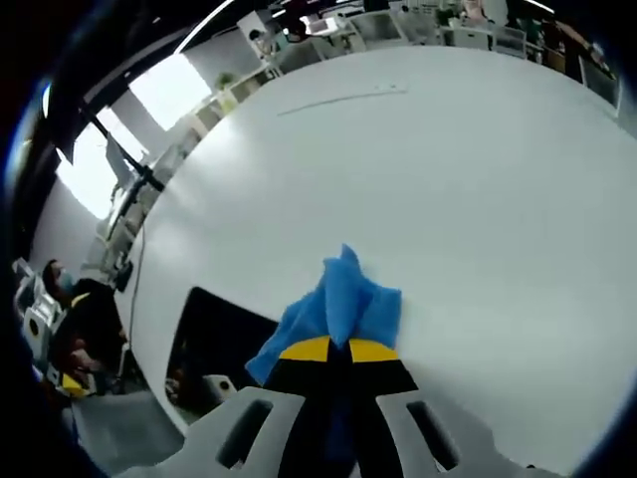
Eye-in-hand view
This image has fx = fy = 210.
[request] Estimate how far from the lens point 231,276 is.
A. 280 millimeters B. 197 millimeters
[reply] B
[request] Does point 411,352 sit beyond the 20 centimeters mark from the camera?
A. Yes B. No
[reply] B
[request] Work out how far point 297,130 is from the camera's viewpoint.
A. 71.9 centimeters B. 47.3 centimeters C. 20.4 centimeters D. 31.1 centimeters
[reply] D
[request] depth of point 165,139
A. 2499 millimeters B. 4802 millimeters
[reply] A
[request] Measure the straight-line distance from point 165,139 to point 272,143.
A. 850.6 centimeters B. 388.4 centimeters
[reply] B
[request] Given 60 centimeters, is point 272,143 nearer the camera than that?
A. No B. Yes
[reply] B
